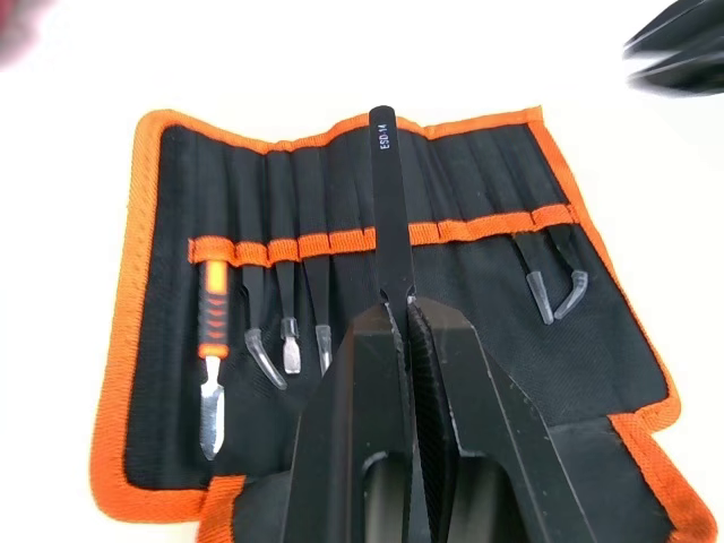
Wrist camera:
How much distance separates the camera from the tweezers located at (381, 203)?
The tweezers located at (381, 203) sits 0.119 m from the camera.

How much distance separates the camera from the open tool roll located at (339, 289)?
The open tool roll located at (339, 289) sits 0.183 m from the camera.

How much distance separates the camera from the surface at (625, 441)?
The surface at (625, 441) sits 0.154 m from the camera.

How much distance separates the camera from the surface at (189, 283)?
The surface at (189, 283) sits 0.174 m from the camera.

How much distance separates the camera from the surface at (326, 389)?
The surface at (326, 389) sits 0.066 m from the camera.

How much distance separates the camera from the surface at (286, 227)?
The surface at (286, 227) sits 0.196 m from the camera.

